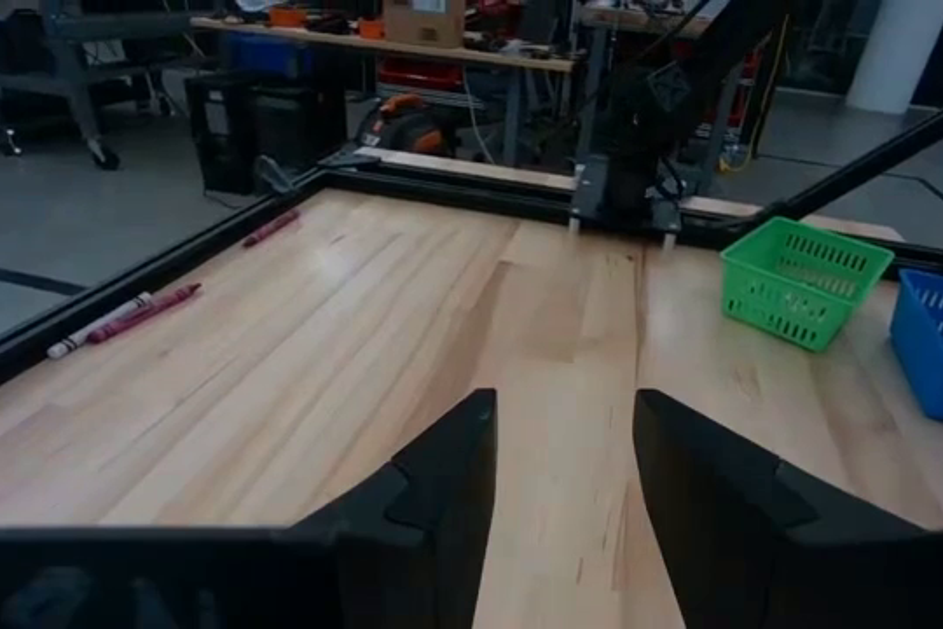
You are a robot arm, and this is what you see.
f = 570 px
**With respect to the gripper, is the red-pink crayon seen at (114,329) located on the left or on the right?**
left

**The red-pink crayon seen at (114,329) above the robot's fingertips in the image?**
yes

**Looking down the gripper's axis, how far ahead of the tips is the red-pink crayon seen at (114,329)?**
27.4 cm

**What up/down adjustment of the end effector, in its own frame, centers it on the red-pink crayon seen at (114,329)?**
8.7 cm down

